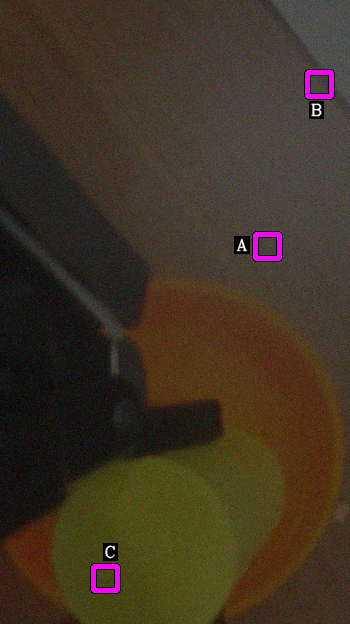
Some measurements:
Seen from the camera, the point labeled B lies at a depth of 27.5 centimetres.
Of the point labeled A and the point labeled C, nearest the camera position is the point labeled C.
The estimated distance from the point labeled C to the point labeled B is 18.6 centimetres.
